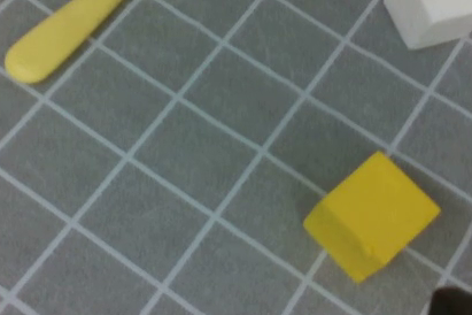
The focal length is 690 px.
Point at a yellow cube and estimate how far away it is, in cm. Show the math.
Position in the image: (376, 212)
Edges: (331, 253), (410, 179)
Span in pixels = √((410 - 331)² + (253 - 179)²) = 108 px
Actual span ≈ 5.0 cm
Distance = focal length · actual span / span in pixels = 690 · 5.0 / 108 = 31.9 cm
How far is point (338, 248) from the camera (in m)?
0.32
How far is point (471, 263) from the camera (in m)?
0.34
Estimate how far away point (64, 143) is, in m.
0.34
